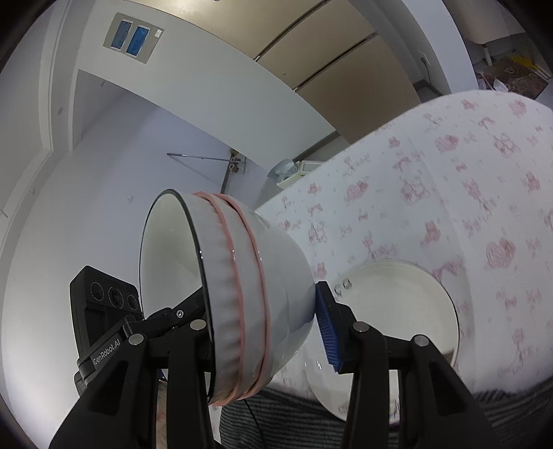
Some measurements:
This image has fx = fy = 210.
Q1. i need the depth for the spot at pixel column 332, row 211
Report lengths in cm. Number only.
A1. 36.4

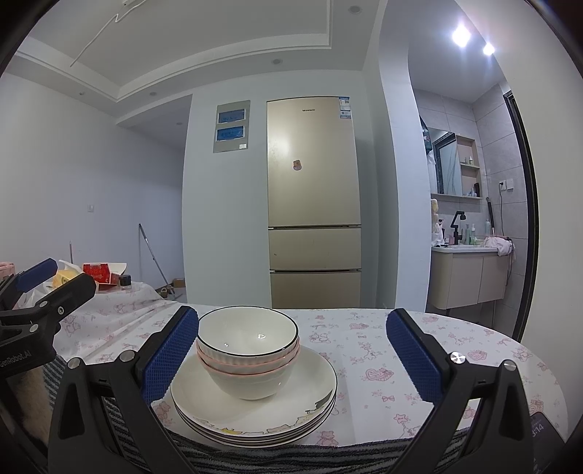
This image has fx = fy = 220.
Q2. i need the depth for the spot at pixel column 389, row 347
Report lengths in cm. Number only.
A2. 37.4

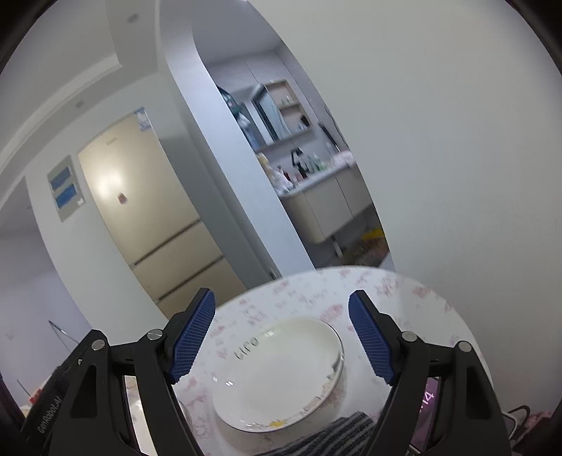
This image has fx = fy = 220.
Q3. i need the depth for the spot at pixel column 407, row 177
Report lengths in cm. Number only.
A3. 28.9

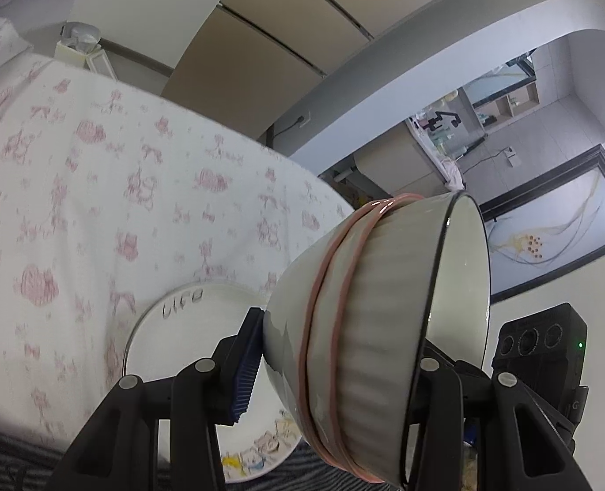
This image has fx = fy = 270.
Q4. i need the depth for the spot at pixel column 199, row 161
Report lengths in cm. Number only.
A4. 36.9

